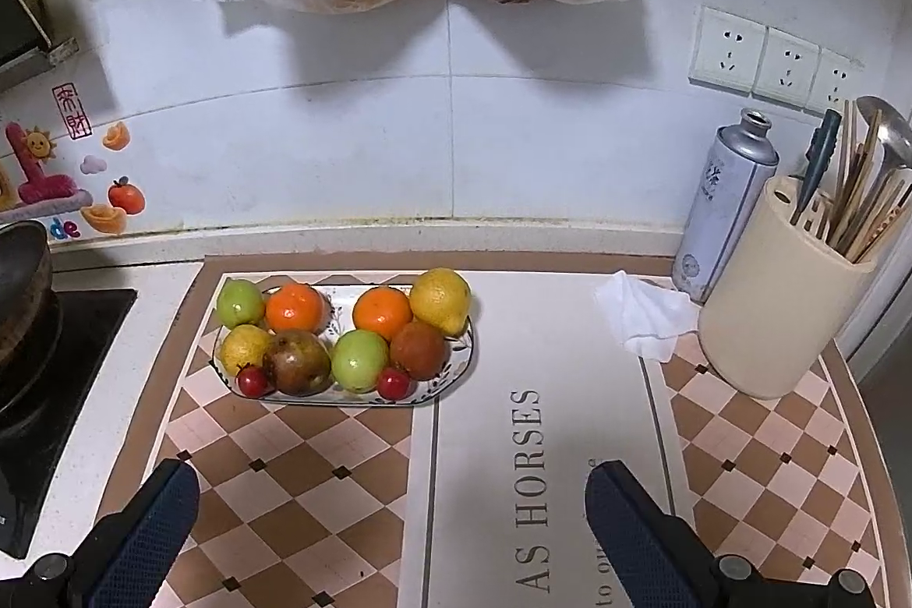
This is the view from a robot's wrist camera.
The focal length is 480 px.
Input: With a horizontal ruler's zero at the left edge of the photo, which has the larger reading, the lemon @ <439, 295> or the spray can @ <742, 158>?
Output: the spray can
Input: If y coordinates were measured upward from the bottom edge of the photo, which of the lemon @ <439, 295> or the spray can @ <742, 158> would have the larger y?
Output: the spray can
